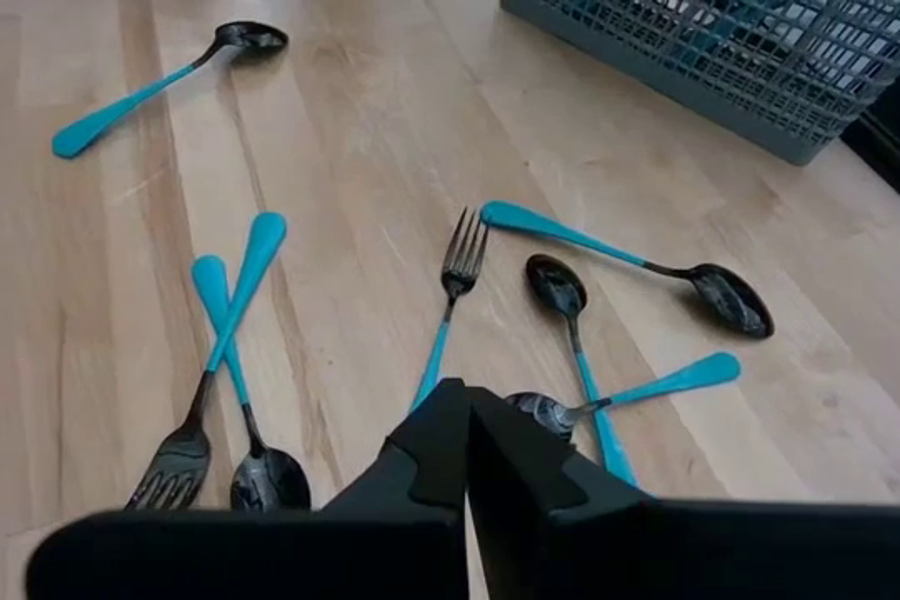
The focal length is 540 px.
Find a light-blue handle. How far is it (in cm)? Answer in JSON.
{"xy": [74, 139], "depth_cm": 34.4}
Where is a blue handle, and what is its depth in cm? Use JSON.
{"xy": [270, 225], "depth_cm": 33.0}
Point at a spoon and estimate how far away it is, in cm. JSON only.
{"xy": [725, 292], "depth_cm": 33.5}
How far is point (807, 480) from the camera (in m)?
0.29
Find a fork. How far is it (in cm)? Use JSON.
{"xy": [467, 247], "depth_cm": 34.2}
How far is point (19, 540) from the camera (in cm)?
22.5
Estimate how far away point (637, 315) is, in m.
0.33
